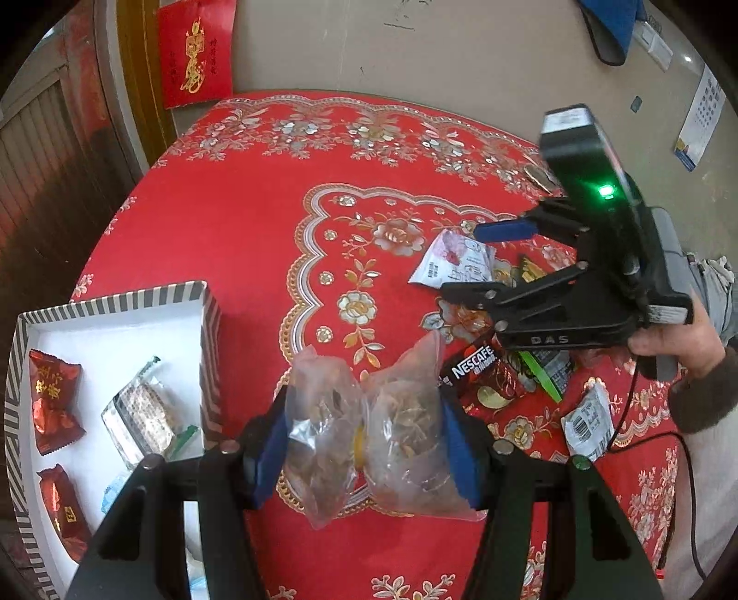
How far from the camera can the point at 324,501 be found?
0.10 meters

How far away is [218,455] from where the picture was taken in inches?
2.71

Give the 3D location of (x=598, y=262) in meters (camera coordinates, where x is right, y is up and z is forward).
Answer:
(0.130, 0.030, 0.115)

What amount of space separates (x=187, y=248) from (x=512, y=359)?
0.28 m

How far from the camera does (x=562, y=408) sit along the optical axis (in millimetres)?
192

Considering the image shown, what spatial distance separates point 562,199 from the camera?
0.17m

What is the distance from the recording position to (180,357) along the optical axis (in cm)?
16.0

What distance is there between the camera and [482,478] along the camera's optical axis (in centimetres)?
6.6

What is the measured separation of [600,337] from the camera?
10.5 cm

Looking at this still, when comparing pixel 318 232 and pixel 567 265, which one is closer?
pixel 318 232

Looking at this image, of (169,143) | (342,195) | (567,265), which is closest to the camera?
(342,195)

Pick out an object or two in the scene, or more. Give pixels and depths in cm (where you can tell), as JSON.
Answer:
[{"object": "cable", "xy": [654, 437]}, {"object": "Nescafe sachet", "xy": [484, 374], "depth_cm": 18.4}, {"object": "striped box", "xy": [202, 296], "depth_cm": 14.6}, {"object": "white barcoded packet", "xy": [588, 423], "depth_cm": 16.8}, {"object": "wrapped cracker", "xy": [142, 416], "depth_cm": 11.9}]

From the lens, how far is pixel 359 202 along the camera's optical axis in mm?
255

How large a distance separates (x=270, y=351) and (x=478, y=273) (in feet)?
0.55

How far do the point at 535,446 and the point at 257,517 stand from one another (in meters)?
0.20

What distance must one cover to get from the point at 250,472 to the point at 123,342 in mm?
173

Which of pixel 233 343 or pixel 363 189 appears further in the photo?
pixel 363 189

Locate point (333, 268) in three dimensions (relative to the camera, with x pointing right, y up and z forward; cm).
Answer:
(-2.4, 3.7, 21.5)
